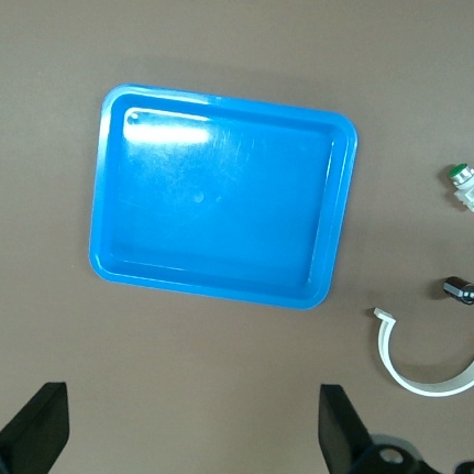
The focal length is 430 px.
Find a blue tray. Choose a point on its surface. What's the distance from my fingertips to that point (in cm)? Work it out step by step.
Where the fingertips would meet: at (193, 408), depth ≈ 16.4 cm
Blue tray: at (220, 190), depth ≈ 59.1 cm
Forward = object depth − fingertip depth = 59.1 − 16.4 = 42.7 cm
Right of the fingertips ≈ 1.1 cm
Down from the fingertips ≈ -14.1 cm
Distance = √(forward² + right² + down²) = √(42.7² + 1.1² + (-14.1)²) = 45.0 cm
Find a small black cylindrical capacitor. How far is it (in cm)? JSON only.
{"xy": [464, 291], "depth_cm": 56.0}
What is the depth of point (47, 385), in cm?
14.7
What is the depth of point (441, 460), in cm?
65.8
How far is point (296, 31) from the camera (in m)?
0.55
